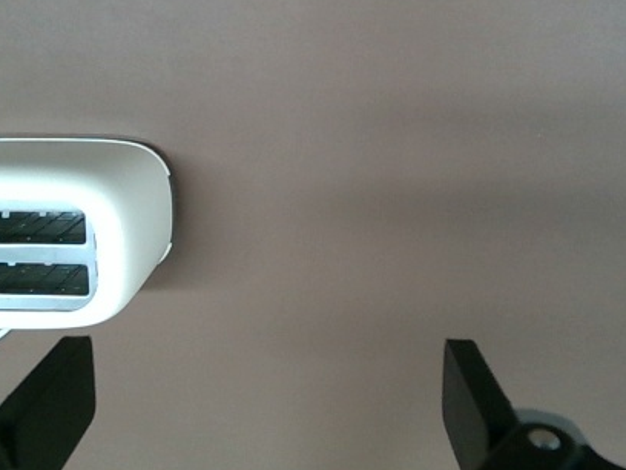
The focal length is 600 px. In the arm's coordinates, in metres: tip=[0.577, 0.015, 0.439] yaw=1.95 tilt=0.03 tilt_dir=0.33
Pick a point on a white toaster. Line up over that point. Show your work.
White toaster: pixel (8, 226)
Where the gripper would land: (296, 159)
Gap right in the picture ≈ -0.246 m
Gap up in the picture ≈ -0.039 m
Picture right, in the arm's axes = (cos(yaw), sin(yaw)) = (cos(1.95), sin(1.95)) = (-0.370, 0.929)
Picture up, in the arm's axes = (-sin(yaw), cos(yaw)) = (-0.929, -0.370)
Move = gap right · picture right + gap up · picture up = -0.246 · (-0.370, 0.929) + (-0.039) · (-0.929, -0.370) = (0.127, -0.214) m
Target = tip + move = (0.577, 0.015) + (0.127, -0.214) = (0.704, -0.199) m
Length of the move = √(0.127² + (-0.214)²) = 0.249 m
Lined up before the move (within 0.02 m)? 0.249 ≥ 0.02, so no
